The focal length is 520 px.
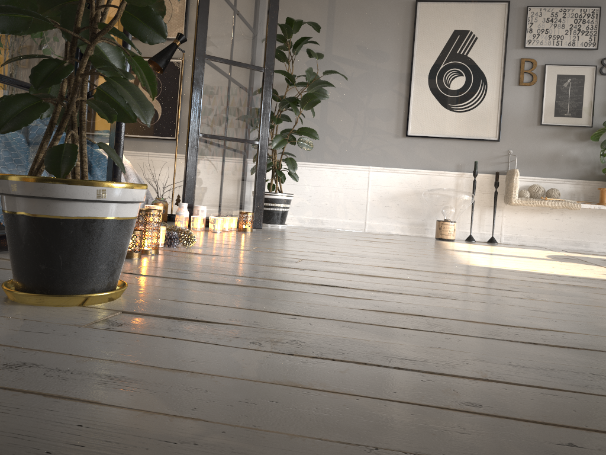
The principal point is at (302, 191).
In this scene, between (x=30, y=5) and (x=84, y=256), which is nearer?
(x=84, y=256)

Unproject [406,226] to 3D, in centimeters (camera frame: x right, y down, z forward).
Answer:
(94, 31, 473)

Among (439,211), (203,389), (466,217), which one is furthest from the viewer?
(466,217)

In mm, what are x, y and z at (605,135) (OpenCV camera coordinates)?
(2576, -479, 4455)

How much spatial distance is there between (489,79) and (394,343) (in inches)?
158

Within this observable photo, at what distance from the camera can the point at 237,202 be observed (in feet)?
12.7

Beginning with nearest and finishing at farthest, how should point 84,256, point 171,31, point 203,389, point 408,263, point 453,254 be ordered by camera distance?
point 203,389
point 84,256
point 408,263
point 453,254
point 171,31

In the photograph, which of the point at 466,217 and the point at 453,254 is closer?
the point at 453,254

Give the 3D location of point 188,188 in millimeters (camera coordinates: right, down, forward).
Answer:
(-798, -25, 3650)

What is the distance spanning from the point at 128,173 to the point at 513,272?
256 centimetres

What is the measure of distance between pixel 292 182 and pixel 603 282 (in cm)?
298

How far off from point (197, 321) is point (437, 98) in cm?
396

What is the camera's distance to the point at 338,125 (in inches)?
192

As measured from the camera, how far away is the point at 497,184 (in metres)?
4.49

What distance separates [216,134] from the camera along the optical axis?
3764 mm

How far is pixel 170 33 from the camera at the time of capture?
16.9ft

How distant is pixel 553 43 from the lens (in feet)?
14.8

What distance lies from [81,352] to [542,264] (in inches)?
108

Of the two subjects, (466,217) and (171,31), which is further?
(171,31)

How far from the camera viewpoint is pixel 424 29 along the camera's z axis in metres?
4.72

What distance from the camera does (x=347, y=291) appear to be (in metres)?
1.68

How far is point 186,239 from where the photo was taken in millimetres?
2487

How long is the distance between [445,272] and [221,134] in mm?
2059
